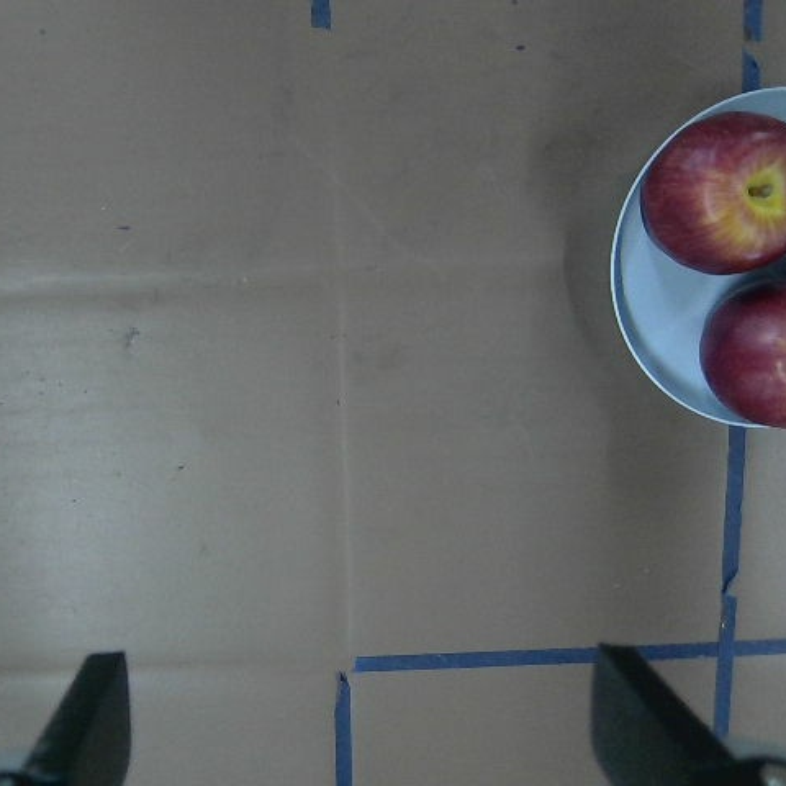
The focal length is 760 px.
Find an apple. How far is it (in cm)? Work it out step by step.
Position in the image: (731, 189)
Endpoints: (730, 112), (730, 272)
Span in the image = 272 - 112 = 160 px
Real span ≈ 7.7 cm
Distance from the camera = focal length * real span / span in the image = 760 * 7.7 / 160 = 36.6 cm
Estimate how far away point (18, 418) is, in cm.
44.1
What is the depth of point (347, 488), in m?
0.448
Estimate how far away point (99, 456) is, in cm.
44.4
